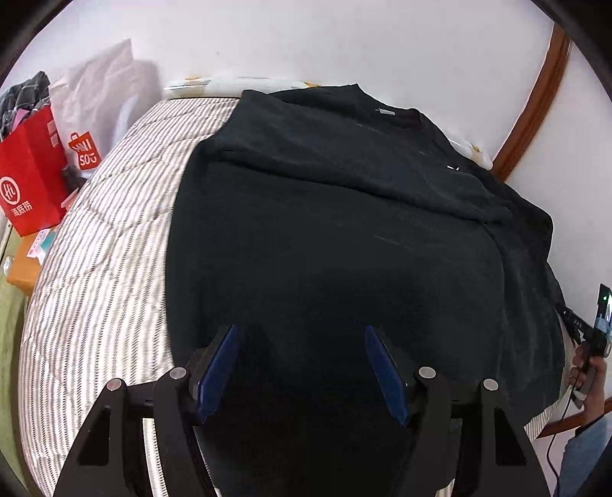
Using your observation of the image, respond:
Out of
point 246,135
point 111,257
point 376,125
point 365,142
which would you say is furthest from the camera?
point 376,125

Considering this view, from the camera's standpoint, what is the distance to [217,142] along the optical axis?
0.21 meters

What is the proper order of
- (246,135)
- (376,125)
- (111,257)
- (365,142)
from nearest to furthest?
(111,257)
(246,135)
(365,142)
(376,125)

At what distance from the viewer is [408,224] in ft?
0.72

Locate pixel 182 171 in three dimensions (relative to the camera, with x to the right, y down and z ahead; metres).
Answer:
(-0.131, -0.103, 0.219)

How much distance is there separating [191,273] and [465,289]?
23.3cm

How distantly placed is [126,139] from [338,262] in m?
0.35

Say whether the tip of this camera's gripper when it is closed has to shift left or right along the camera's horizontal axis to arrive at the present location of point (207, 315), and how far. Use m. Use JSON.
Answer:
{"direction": "left", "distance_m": 0.058}

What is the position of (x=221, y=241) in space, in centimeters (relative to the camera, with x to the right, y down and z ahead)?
(-6.0, -1.8, 16.7)

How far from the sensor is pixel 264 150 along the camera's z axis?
219mm

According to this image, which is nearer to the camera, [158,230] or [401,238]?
[158,230]

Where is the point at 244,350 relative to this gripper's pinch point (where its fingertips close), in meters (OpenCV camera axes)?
(-0.033, 0.016, 0.000)

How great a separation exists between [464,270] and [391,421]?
163 millimetres

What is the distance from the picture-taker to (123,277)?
14.2cm

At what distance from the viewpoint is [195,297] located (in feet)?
0.45

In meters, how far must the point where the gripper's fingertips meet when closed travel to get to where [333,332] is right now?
0.03

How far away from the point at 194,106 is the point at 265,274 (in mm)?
379

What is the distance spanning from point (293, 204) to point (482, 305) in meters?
0.21

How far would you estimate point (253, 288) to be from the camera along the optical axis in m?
0.15

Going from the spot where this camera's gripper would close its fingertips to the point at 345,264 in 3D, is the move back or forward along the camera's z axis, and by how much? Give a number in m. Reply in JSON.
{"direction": "forward", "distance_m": 0.043}

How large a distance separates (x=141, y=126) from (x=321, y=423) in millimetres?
446

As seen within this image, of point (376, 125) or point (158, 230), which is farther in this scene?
point (376, 125)

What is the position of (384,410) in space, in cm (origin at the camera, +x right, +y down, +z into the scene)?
(5.2, 9.1, 12.0)

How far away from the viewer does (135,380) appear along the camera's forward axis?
0.11 meters

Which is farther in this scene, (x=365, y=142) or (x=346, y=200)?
(x=365, y=142)

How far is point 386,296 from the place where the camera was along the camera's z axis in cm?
16.2

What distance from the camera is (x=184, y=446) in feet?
0.13
